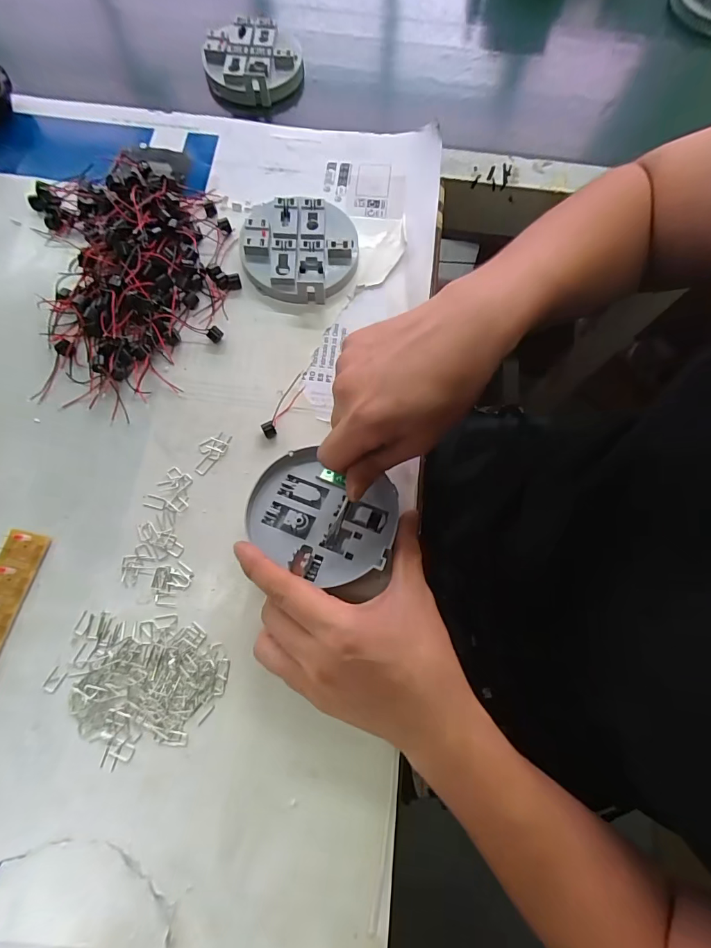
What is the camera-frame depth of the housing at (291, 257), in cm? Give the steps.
Edge pixels: (240, 250), (358, 250)
True size across the line of sight ≈ 10.4 cm
Size in pixels = 358 − 240 = 118 px
Focal length ≈ 420 px
Depth = focal length × true size / size in pixels = 420 × 10.4 / 118 = 37.0 cm
